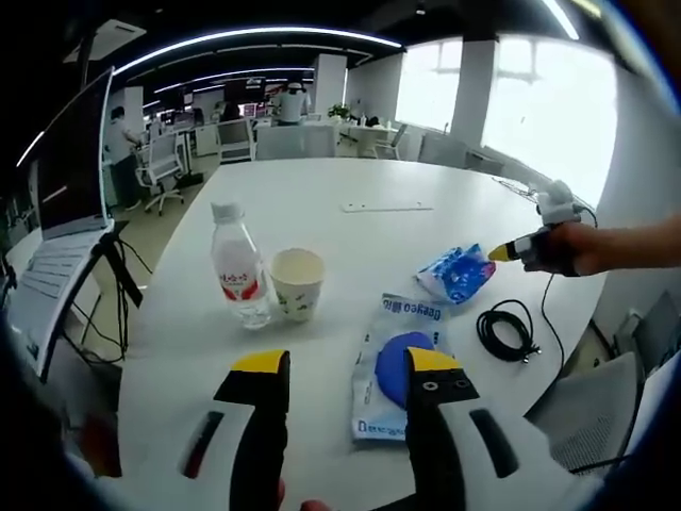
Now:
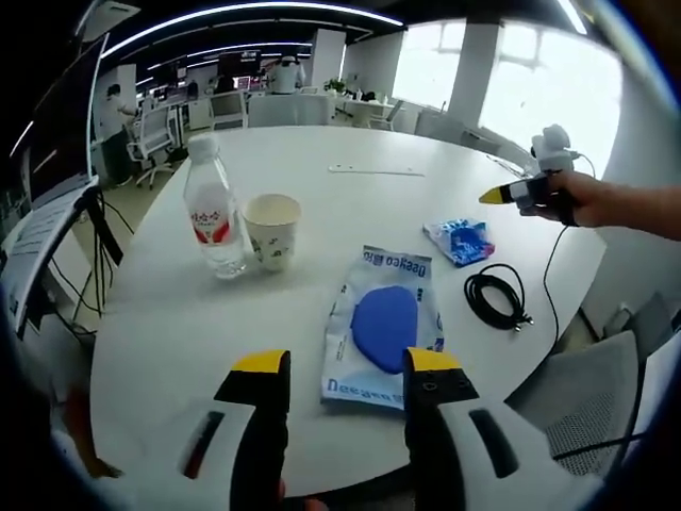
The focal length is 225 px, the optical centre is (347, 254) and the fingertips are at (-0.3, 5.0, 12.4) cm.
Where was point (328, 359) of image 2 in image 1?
[356, 403]
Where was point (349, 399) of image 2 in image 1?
[378, 438]
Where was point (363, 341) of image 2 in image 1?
[387, 384]
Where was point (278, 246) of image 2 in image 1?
[304, 301]
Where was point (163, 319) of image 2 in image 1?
[192, 367]
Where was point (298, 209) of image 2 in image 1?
[321, 265]
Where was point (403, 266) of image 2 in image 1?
[420, 311]
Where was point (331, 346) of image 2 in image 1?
[359, 391]
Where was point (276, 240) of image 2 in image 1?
[302, 296]
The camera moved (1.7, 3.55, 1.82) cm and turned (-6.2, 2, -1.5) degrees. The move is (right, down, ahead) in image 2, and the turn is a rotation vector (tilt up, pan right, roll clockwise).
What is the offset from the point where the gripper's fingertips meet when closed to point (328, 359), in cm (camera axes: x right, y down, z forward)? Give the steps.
Same point in image 1: (356, 403)
Lens distortion: too large to triangulate
Estimated depth ≈ 19.8 cm
Right of the camera ≈ -1.8 cm
Down from the camera ≈ 10.1 cm
Offset = (right, down, depth) − fingertips = (-1.8, 10.1, 19.8) − (-0.3, 5.0, 12.4) = (-1.5, 5.1, 7.4) cm
Is that point where the fingertips would close? no
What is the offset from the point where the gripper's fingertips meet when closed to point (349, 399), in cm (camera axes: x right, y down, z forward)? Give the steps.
Same point in image 1: (378, 438)
Lens distortion: too large to triangulate
Estimated depth ≈ 15.9 cm
Right of the camera ≈ 0.2 cm
Down from the camera ≈ 12.1 cm
Offset = (right, down, depth) − fingertips = (0.2, 12.1, 15.9) − (-0.3, 5.0, 12.4) = (0.5, 7.1, 3.5) cm
Is that point where the fingertips would close? no
